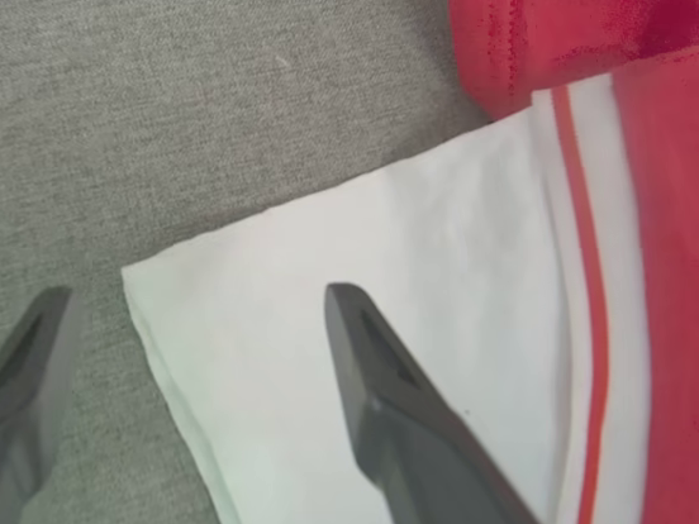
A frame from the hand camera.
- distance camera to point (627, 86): 17 cm
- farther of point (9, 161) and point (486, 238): point (486, 238)
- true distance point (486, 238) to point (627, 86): 5 cm
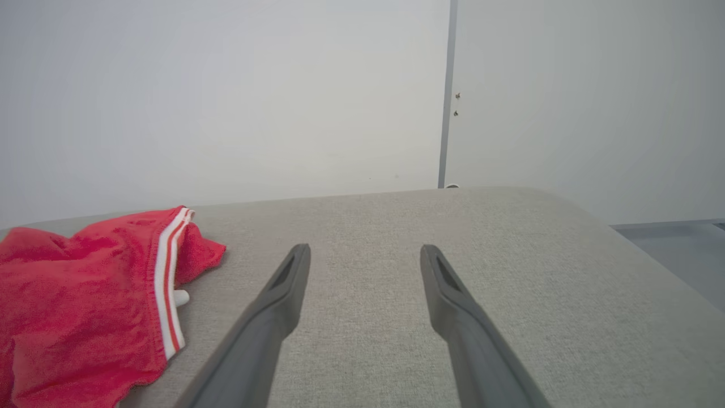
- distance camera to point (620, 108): 67 cm
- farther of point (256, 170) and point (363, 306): point (256, 170)
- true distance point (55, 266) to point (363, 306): 23 cm
